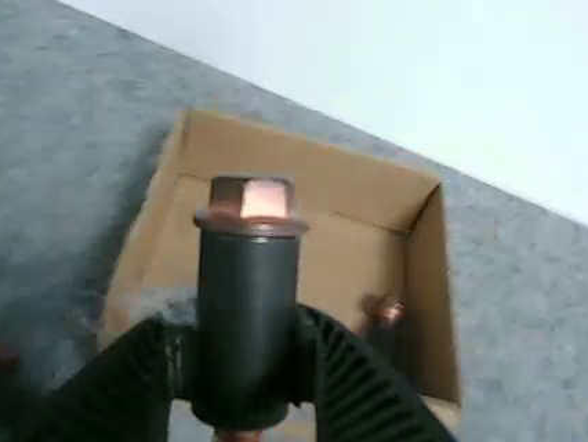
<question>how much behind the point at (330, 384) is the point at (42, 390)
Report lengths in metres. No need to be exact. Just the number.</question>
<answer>0.17</answer>
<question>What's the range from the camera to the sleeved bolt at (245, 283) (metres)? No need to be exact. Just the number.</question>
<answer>0.11</answer>
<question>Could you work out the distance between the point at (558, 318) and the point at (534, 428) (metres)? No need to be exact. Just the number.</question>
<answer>0.08</answer>
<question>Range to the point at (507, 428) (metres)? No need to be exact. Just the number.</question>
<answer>0.32</answer>
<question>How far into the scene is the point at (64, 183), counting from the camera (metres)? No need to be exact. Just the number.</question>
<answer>0.36</answer>
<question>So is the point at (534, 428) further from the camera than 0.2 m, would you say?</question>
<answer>yes</answer>
